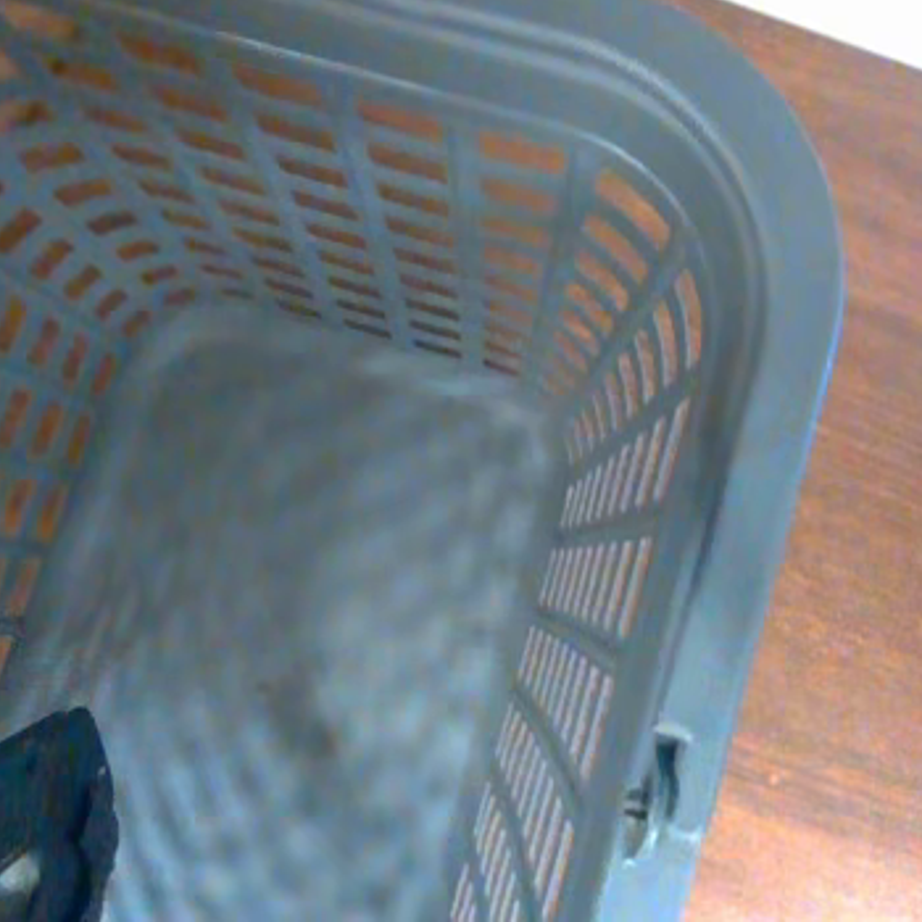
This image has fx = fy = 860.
Distance the end effector must still advance to draw even with the grey basket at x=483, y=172? (Unit: cm)
=> 18
Aligning with the grey basket. Lateral correction? Vertical correction? (Unit: cm) Count right and up as positive.
=> (-1, 4)
